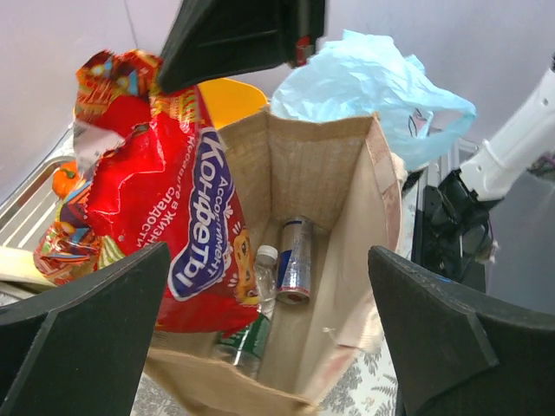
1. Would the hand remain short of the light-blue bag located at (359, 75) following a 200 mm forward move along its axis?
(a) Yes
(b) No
a
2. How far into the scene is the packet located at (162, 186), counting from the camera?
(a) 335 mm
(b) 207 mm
b
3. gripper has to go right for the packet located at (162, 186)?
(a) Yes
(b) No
b
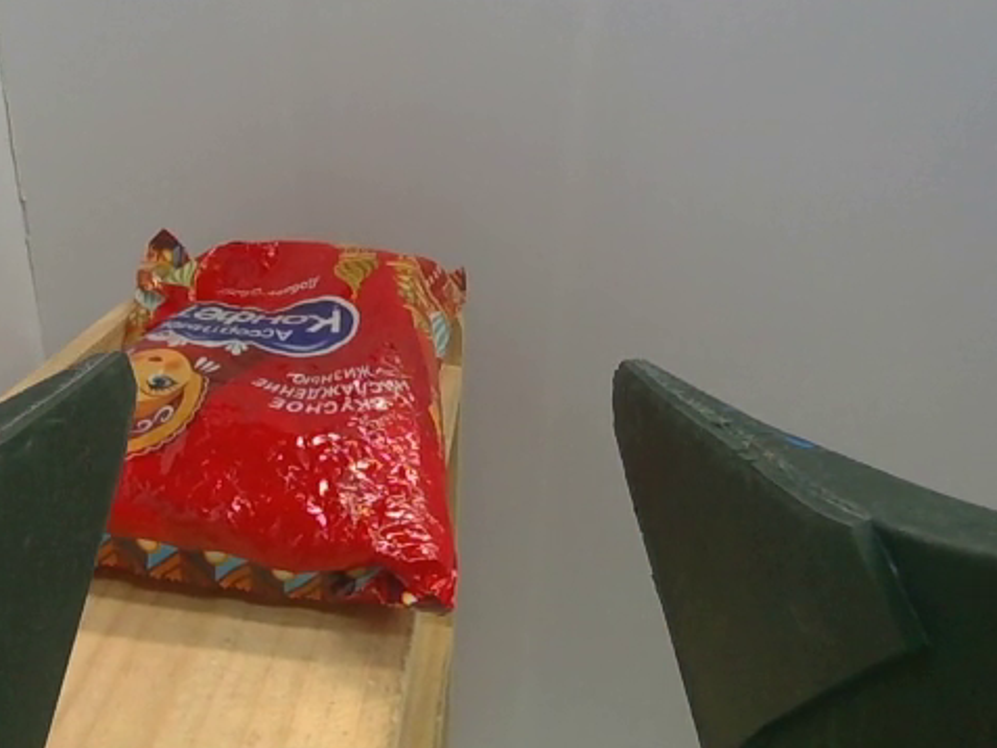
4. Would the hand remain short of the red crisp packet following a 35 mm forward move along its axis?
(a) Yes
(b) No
a
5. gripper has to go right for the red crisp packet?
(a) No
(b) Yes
a
